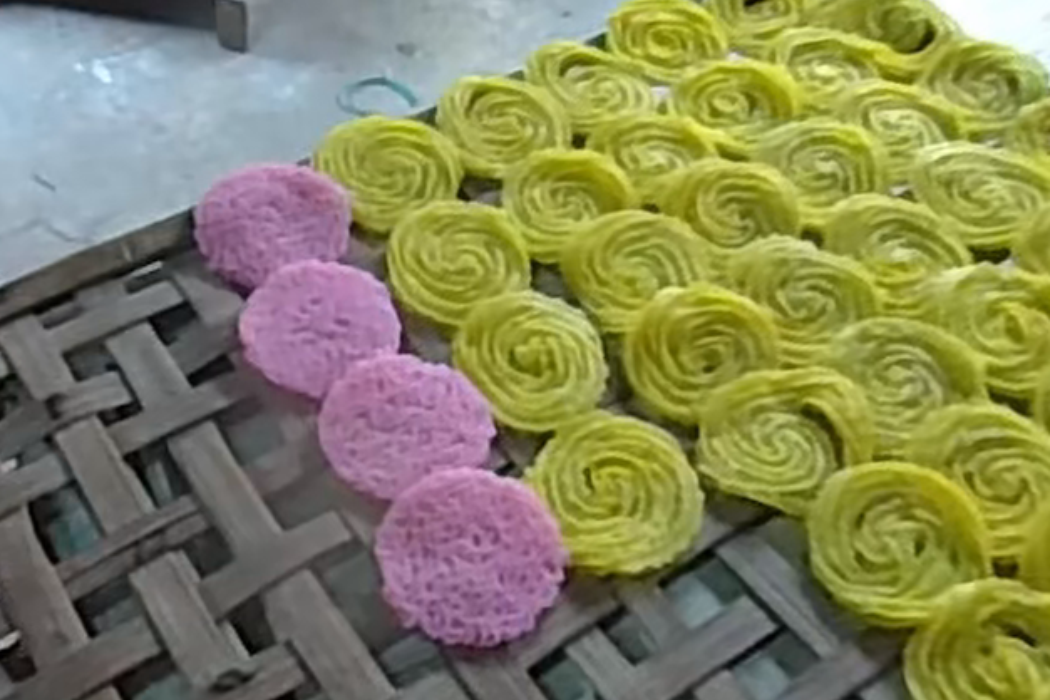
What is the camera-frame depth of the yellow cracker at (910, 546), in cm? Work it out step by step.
Edge pixels: (807, 546), (990, 546)
Physical span across the view ≈ 7.9 cm
Span in pixels = 990 - 807 = 183 px
Focal length ≈ 1340 px
Depth = focal length × physical span / span in pixels = 1340 × 7.9 / 183 = 57.8 cm
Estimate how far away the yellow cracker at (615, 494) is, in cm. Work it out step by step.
Edge pixels: (582, 417), (662, 571)
Physical span across the view ≈ 7.8 cm
Span in pixels = √((662 - 582)² + (571 - 417)²) = 174 px
Depth = focal length × physical span / span in pixels = 1340 × 7.8 / 174 = 60.1 cm
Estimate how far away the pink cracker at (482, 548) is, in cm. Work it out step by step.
Edge pixels: (375, 558), (567, 558)
Physical span across the view ≈ 8.3 cm
Span in pixels = 567 - 375 = 192 px
Depth = focal length × physical span / span in pixels = 1340 × 8.3 / 192 = 57.9 cm
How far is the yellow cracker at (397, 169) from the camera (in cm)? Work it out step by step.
Edge pixels: (352, 207), (457, 152)
Physical span across the view ≈ 6.6 cm
Span in pixels = √((457 - 352)² + (207 - 152)²) = 119 px
Depth = focal length × physical span / span in pixels = 1340 × 6.6 / 119 = 74.3 cm
